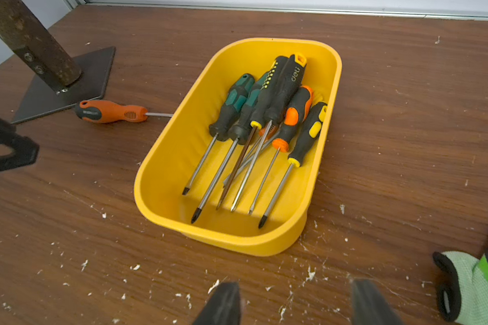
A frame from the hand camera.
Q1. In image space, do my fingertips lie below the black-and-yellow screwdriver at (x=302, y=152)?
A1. Yes.

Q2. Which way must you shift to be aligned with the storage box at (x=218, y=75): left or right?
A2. In this image, the storage box sits on the gripper's left.

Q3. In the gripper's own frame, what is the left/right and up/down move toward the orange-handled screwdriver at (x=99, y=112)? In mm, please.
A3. The in-plane displacement from the gripper axis to the orange-handled screwdriver at (x=99, y=112) amounts to 273 millimeters left and 59 millimeters down.

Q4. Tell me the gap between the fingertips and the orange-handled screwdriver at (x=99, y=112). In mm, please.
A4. The straight-line distance between the gripper tips and the orange-handled screwdriver at (x=99, y=112) is 419 millimeters.

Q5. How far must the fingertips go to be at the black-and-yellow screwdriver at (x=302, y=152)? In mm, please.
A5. The Euclidean distance from the gripper fingertips to the black-and-yellow screwdriver at (x=302, y=152) is 231 millimeters.

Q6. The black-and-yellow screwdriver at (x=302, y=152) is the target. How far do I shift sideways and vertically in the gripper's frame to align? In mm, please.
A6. The in-plane displacement from the gripper axis to the black-and-yellow screwdriver at (x=302, y=152) amounts to 14 millimeters right and 68 millimeters down.

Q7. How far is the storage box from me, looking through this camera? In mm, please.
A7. The depth of the storage box is 375 millimeters.

